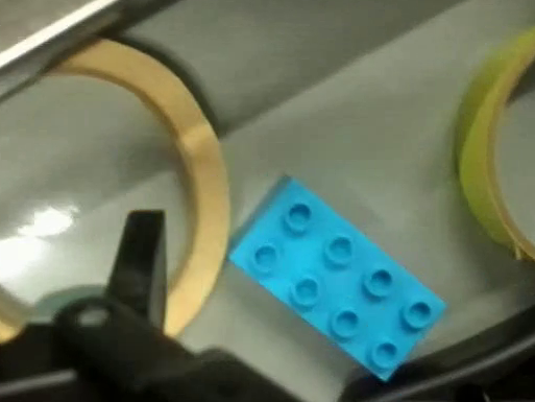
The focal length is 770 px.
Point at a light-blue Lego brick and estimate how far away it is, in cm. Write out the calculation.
Position in the image: (339, 276)
Opposite edges: (254, 213), (416, 342)
Span in the image = sqrt((416 - 254)^2 + (342 - 213)^2) = 207 px
Actual span ≈ 6.5 cm
Distance from the camera = focal length * actual span / span in the image = 770 * 6.5 / 207 = 24.2 cm
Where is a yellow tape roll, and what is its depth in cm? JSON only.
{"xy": [486, 138], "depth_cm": 22.1}
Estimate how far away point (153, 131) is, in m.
0.244
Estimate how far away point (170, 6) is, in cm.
24.1
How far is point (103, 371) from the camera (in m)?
0.102
